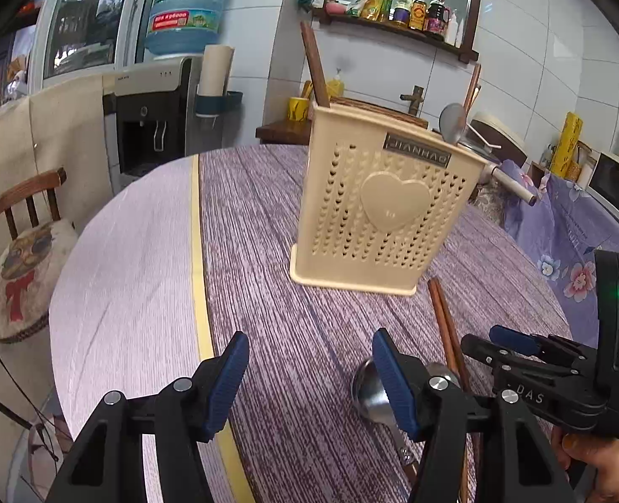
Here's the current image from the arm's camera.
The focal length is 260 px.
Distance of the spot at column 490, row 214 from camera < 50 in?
yes
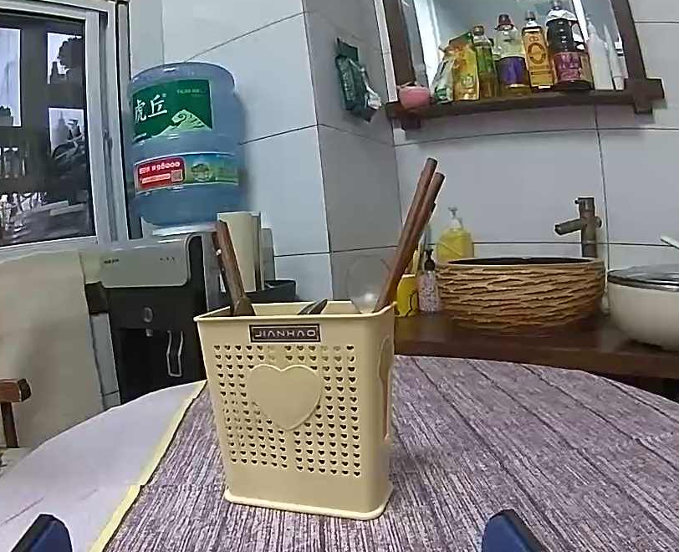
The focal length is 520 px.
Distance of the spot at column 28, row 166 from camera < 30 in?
no
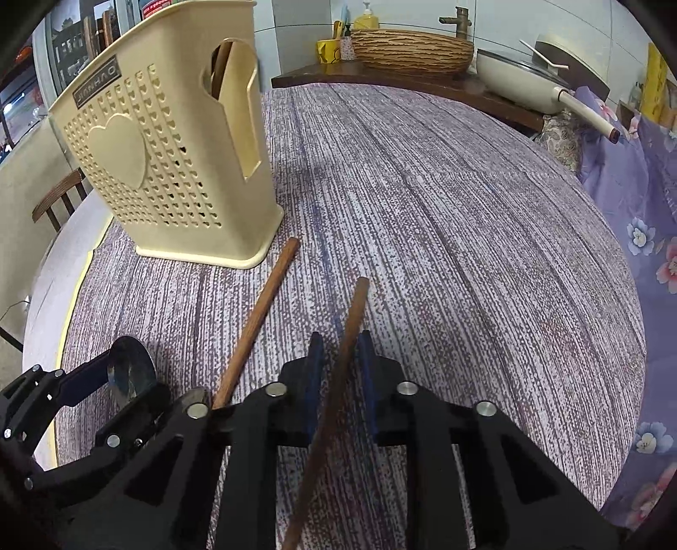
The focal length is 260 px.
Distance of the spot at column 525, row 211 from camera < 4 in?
no
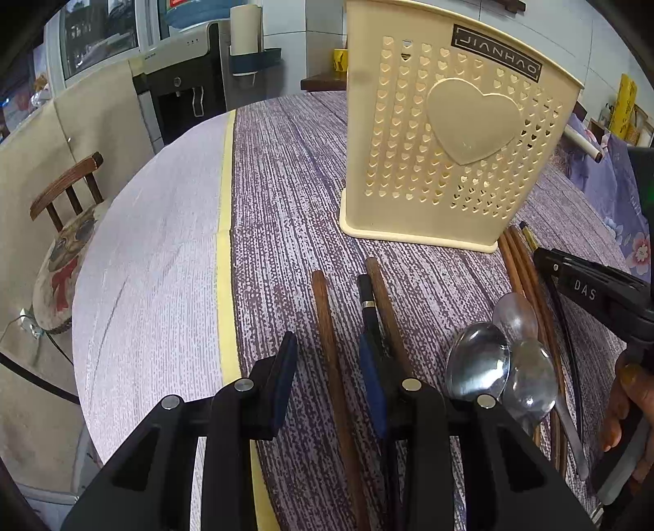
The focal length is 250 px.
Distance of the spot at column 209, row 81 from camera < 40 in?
yes
